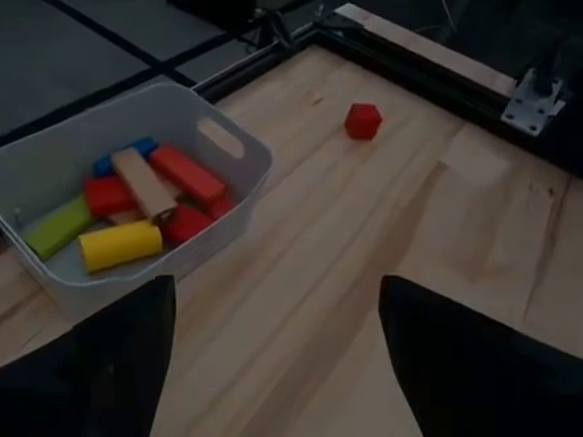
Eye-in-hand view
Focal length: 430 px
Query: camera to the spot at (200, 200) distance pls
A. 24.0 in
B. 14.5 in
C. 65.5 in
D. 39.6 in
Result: B.
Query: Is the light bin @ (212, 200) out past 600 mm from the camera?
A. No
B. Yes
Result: A.
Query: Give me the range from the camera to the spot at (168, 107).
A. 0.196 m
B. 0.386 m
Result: B.
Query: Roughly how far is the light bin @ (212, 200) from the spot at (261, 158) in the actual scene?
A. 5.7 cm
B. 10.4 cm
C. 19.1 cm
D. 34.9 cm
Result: A.
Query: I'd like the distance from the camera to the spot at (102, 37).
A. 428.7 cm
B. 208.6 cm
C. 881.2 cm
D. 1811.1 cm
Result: B.
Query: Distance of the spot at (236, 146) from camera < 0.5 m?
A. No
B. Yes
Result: B.
